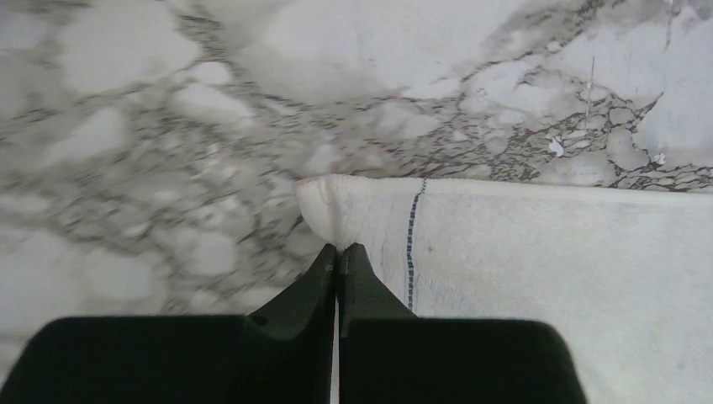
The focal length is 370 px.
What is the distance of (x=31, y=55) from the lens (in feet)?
0.500

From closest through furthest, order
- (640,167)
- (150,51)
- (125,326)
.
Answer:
(125,326) → (150,51) → (640,167)

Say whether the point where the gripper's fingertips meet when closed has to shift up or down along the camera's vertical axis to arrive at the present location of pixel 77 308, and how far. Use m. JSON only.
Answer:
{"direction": "down", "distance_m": 0.029}

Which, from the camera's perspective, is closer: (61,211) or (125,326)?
(125,326)

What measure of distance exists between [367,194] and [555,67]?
0.107 m

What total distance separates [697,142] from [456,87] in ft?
0.417

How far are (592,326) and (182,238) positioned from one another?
211 mm

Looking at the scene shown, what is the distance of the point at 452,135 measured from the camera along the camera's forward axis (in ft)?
0.561

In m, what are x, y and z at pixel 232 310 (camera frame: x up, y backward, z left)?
(-0.050, -0.175, 0.061)

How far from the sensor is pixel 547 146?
0.175 m

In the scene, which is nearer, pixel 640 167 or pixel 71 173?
pixel 71 173

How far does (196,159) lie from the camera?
164mm

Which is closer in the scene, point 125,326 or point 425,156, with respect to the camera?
point 125,326

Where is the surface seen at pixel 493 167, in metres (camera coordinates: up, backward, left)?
(0.019, -0.175, -0.065)

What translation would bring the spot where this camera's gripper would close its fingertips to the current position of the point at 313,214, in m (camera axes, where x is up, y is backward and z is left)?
(0.015, -0.018, 0.014)

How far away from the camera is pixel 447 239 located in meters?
0.176

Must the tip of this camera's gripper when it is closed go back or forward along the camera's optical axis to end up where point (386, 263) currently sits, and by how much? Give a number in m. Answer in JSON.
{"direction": "forward", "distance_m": 0.026}

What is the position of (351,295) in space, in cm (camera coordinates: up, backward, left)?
(-2.2, -9.0, 0.2)

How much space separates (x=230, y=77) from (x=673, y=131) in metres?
0.214

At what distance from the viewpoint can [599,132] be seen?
0.176 meters

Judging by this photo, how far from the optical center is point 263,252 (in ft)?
0.566

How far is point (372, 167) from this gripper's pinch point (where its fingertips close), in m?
0.044

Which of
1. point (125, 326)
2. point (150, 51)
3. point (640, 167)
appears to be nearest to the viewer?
point (125, 326)

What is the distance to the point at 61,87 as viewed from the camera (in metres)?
0.155

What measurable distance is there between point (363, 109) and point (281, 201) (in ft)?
0.186

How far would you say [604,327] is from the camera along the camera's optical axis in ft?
0.625

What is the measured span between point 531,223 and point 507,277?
2.9 centimetres
